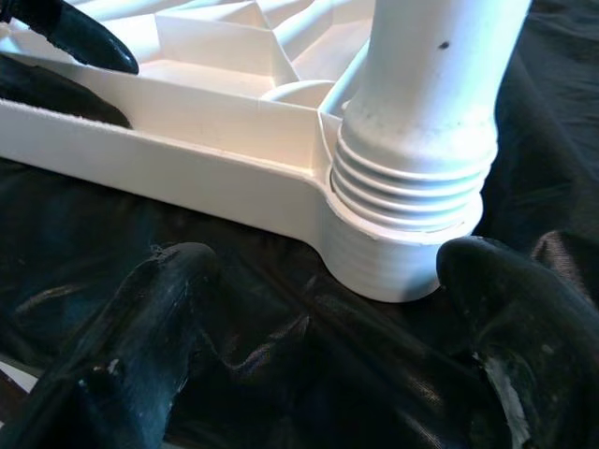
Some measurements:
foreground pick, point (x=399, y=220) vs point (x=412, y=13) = point (x=412, y=13)
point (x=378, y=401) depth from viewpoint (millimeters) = 99
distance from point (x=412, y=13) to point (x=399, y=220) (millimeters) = 49
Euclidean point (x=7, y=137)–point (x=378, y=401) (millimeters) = 191
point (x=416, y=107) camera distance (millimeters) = 87
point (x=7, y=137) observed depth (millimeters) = 170
